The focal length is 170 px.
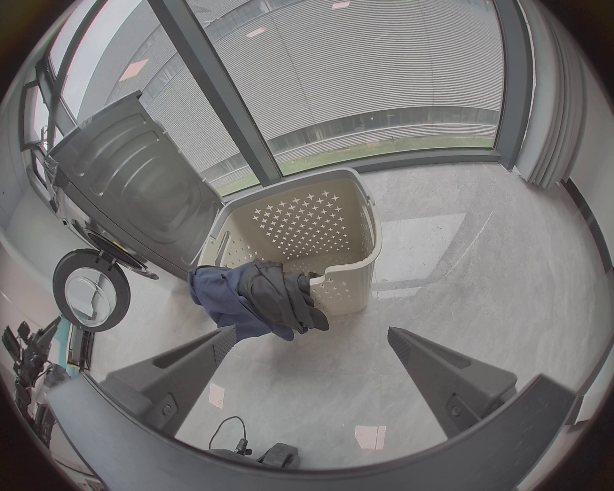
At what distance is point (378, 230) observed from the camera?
0.765ft

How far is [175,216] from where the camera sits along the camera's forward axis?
1.567ft

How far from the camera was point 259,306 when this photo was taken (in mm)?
287

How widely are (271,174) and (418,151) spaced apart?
2.862ft

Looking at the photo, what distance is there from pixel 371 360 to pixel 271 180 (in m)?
0.95

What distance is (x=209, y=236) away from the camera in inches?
15.08

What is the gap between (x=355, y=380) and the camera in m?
0.39

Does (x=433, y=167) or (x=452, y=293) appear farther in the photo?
(x=433, y=167)

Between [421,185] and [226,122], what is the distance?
0.98 m

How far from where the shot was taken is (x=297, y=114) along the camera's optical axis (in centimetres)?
71.0

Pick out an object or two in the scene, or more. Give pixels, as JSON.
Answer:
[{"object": "small cable", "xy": [244, 428]}]

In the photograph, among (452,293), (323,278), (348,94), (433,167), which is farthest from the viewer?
(433,167)

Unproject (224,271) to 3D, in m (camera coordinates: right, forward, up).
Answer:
(-0.160, 0.298, -0.052)

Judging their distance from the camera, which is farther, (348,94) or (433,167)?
(433,167)

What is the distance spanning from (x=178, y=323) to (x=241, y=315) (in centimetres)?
77.5

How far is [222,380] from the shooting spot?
19.18 inches

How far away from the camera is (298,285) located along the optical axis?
0.26 metres

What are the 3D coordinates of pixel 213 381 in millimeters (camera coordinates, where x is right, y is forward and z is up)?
(-381, 490, -551)
